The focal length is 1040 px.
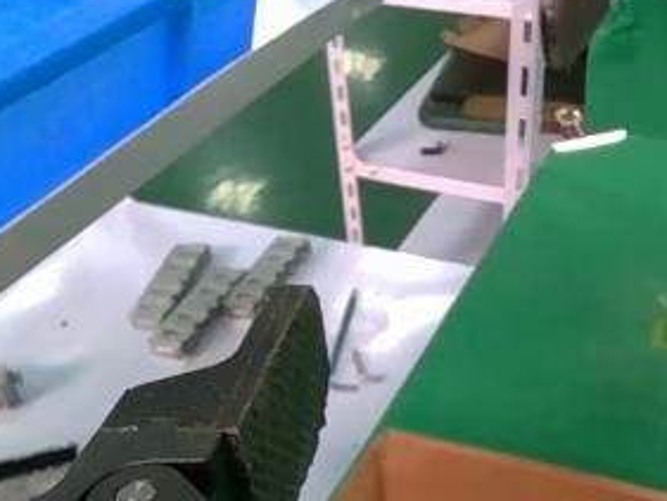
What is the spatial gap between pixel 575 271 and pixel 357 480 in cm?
29.6

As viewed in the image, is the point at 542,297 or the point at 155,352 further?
the point at 155,352

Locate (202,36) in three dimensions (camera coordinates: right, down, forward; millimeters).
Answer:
(-49, -85, 432)

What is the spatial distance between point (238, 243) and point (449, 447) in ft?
1.74

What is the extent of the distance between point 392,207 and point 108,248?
46.53 inches

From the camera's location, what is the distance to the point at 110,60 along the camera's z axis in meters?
0.38

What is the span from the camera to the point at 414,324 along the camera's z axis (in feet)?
3.08

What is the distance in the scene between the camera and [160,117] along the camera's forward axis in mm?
415

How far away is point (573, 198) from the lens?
877mm

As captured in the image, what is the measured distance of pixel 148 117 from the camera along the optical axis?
1.365 feet

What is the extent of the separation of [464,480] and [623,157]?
45.7cm

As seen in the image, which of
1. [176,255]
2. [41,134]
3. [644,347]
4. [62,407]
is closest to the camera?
[41,134]

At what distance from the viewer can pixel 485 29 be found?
2.11 m

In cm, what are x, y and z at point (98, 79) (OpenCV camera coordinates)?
(-7.6, -5.8, 37.8)

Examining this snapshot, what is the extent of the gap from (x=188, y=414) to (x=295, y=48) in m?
0.39

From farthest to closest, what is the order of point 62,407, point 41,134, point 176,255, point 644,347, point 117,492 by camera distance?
point 176,255, point 62,407, point 644,347, point 41,134, point 117,492

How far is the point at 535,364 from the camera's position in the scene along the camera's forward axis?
705 mm

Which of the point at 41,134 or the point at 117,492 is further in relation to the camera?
the point at 41,134

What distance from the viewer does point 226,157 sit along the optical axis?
7.934 ft

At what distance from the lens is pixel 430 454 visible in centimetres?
57.6

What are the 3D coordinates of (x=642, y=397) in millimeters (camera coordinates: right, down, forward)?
(204, 99, 664)

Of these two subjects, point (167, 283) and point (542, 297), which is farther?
point (167, 283)
